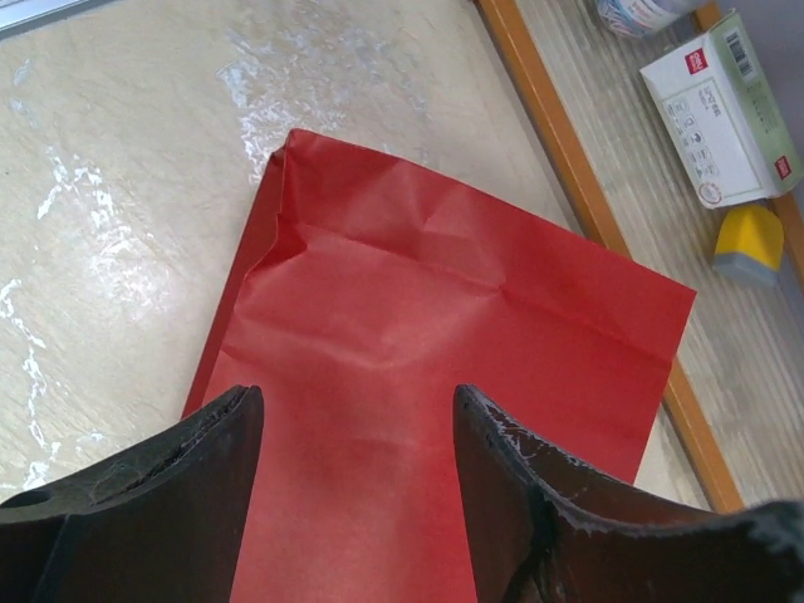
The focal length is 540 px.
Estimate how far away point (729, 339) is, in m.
0.42
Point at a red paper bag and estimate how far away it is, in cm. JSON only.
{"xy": [407, 292], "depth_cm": 24.2}
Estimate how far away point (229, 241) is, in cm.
29.1
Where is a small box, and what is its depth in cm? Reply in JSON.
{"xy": [706, 82], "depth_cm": 33.5}
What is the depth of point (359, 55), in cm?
32.0
